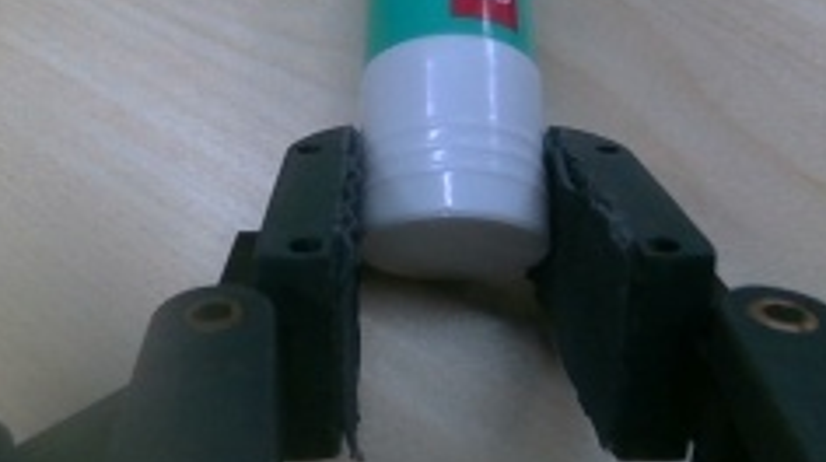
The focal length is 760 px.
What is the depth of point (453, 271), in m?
0.104
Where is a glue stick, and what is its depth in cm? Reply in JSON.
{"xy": [449, 117], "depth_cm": 8.6}
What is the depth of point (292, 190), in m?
0.081
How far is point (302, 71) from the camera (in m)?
0.128
